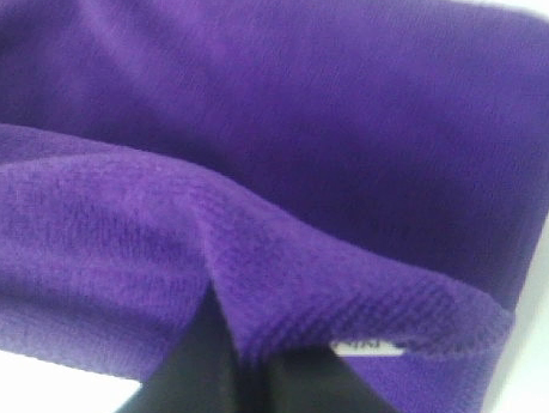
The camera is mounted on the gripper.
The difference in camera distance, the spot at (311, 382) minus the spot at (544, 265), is -117 mm.
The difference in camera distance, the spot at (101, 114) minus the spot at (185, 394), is 136 mm.
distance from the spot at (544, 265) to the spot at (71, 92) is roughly 173 mm
